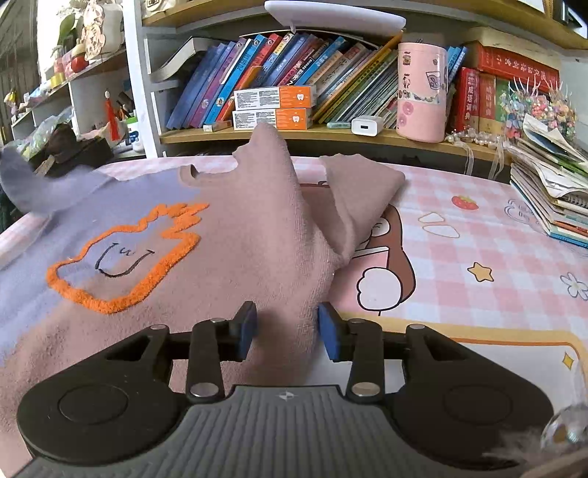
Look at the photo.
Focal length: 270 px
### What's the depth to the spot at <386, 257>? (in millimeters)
217

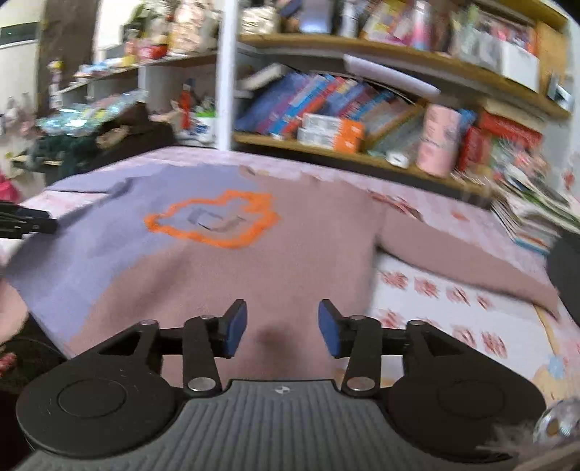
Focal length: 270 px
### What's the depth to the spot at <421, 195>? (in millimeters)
525

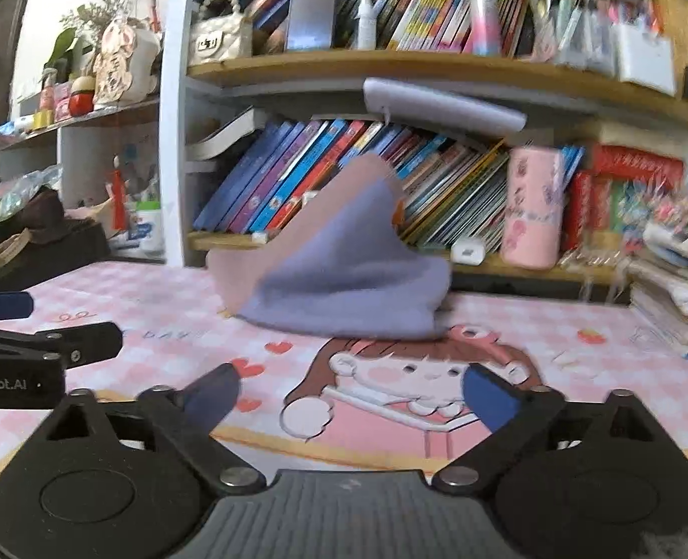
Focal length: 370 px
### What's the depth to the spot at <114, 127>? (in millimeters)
823

